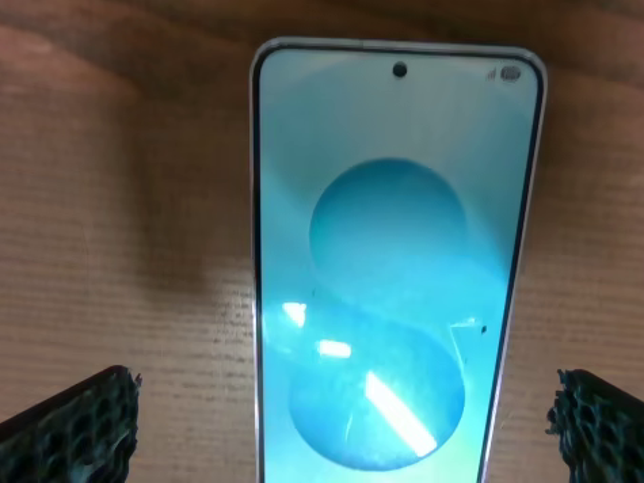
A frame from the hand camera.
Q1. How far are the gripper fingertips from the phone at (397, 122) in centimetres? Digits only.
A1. 6

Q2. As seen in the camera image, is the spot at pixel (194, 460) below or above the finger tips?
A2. below

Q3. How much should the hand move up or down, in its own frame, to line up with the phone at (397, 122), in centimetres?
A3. 5 up

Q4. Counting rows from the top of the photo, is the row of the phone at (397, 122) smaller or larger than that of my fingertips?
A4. smaller

